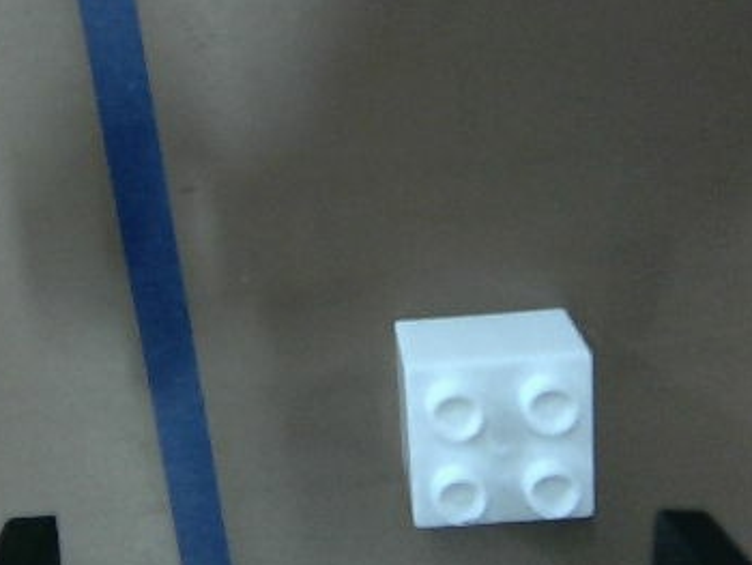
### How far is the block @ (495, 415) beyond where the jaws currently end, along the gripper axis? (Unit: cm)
0.8

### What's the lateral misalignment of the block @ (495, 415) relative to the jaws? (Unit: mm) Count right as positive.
23

